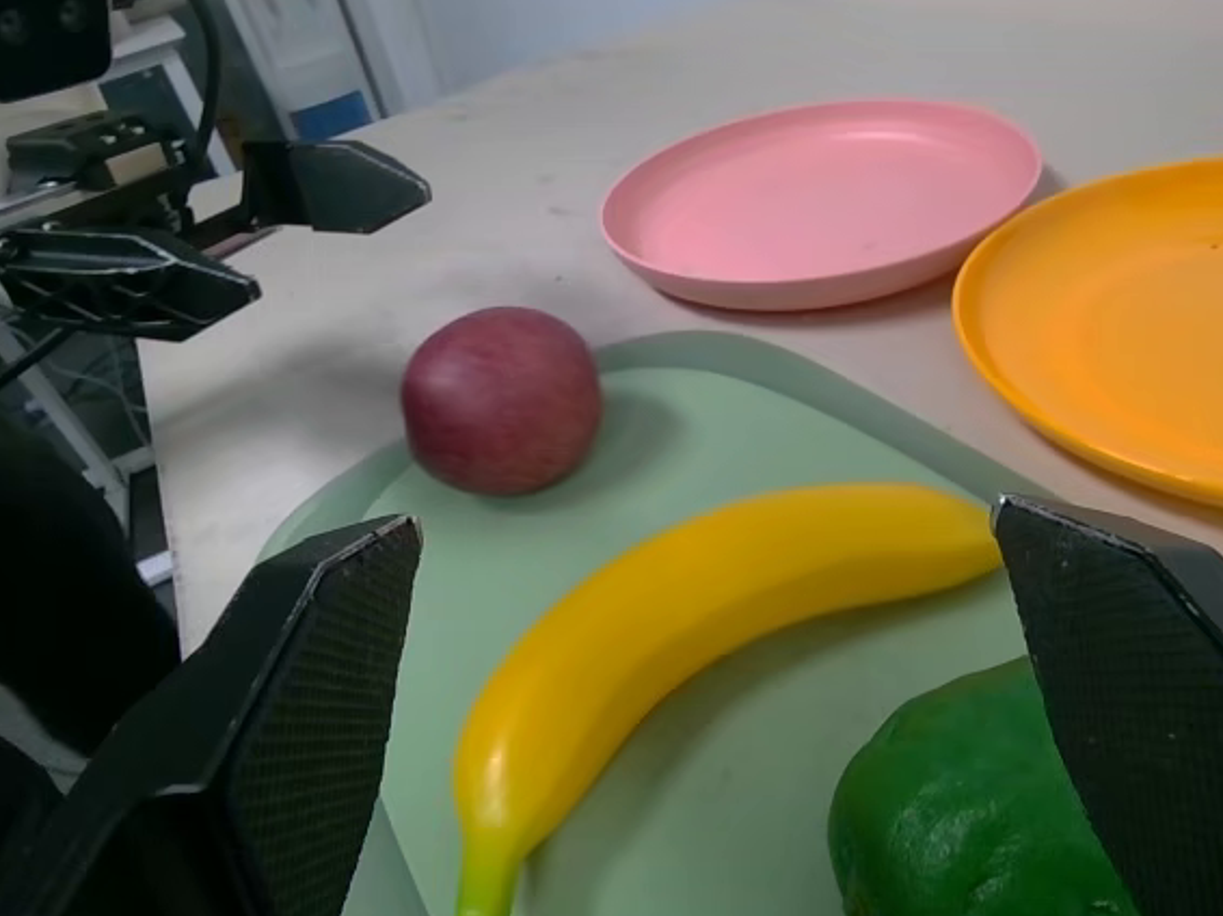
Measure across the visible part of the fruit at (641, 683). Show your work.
Actual span ≈ 12.8 cm
Endpoints: (461, 819), (906, 486)
Span in the image = √((906 − 461)² + (819 − 486)²) = 556 px
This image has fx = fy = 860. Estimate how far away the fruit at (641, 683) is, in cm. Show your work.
Distance = focal length × actual span ÷ span in the image = 860 × 12.8 ÷ 556 = 19.8 cm
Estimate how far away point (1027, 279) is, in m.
0.301
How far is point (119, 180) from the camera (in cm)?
24.7
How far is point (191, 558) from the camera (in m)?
0.301
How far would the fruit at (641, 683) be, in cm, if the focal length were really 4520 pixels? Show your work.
Distance = focal length × actual span ÷ span in the image = 4520 × 12.8 ÷ 556 = 104.1 cm
